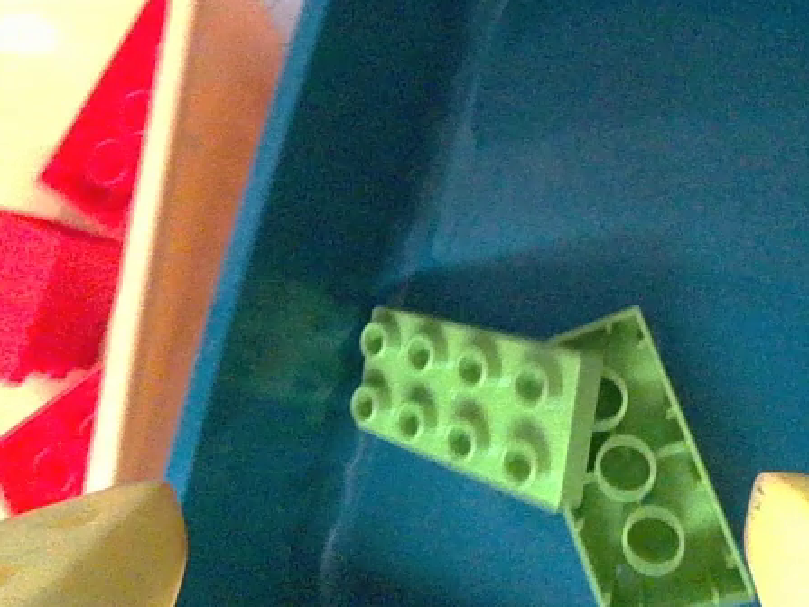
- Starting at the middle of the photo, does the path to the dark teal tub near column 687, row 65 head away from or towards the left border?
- Away from.
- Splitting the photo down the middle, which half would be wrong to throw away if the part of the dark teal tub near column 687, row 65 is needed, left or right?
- Right.
